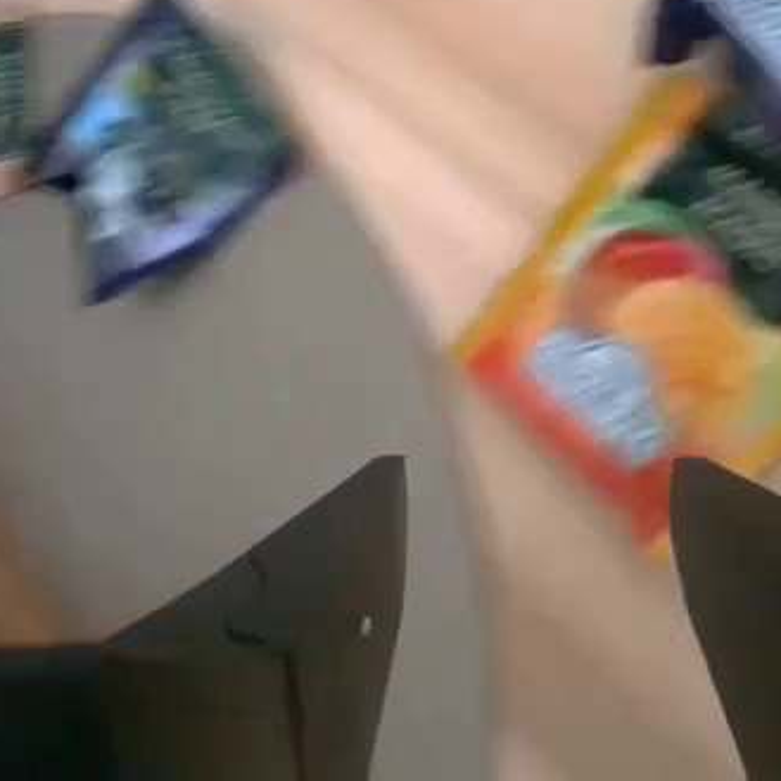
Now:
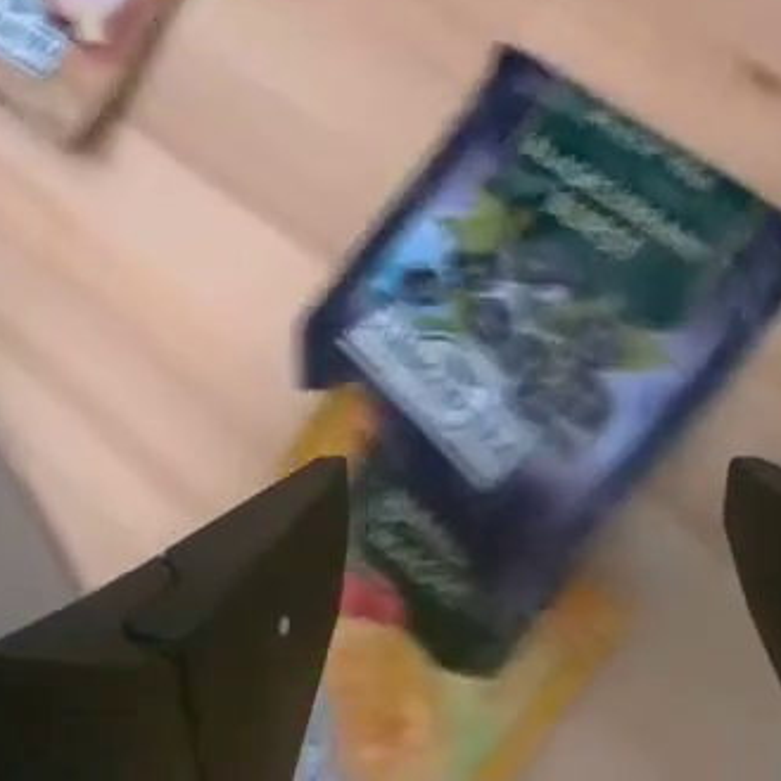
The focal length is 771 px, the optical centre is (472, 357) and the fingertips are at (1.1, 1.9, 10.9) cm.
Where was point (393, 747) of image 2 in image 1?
[705, 390]
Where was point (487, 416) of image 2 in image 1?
out of view
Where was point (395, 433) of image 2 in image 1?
[735, 98]
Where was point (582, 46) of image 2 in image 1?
out of view
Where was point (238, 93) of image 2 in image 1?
out of view
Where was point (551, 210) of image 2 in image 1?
out of view
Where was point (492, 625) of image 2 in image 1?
out of view
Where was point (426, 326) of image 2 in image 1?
out of view
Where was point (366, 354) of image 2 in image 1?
[723, 12]
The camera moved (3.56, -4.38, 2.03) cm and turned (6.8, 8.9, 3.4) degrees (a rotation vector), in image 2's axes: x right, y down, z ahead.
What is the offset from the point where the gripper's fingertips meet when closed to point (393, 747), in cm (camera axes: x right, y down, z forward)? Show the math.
Same point in image 1: (705, 390)
Lens distortion: small
With the camera's turn undone = (705, 390) rotated by (-6.8, -8.9, -3.4) degrees = (585, 470)
Disparity in y = 470 - 747 = -277 px
Pixels from centre = 470 - 357 = 113 px
Depth = (focal length * move down - pixels from centre * move ahead) / disparity = (771 * (-4.38) - 113 * 2.03) / (-277) = (-3376.98 - 229.39) / (-277) = -3606.37 / (-277) = 13.0 cm
Right of the camera = (x - centre x) * depth / focal length = (393 - 472) * 13.0 / 771 = -1.3 cm
Down from the camera = (y - centre y) * depth / focal length = (747 - 357) * 13.0 / 771 = 6.6 cm
Offset = (right, down, depth) - fingertips = (-1.3, 6.6, 13.0) - (1.1, 1.9, 10.9) = (-2.4, 4.7, 2.1) cm
If I closed now, would that point be between the fingertips? no
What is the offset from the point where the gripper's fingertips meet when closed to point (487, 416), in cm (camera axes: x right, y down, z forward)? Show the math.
Same point in image 1: out of view, so can't triangulate
Depth by eye: about 12.0 cm
Right of the camera = (x - centre x) * depth / focal length = (487 - 472) * 12.0 / 771 = 0.2 cm
Down from the camera = (y - centre y) * depth / focal length = (416 - 357) * 12.0 / 771 = 0.9 cm
Offset = (right, down, depth) - fingertips = (0.2, 0.9, 12.0) - (1.1, 1.9, 10.9) = (-0.9, -1.0, 1.1) cm
If I closed now, would that point be between the fingertips? maybe
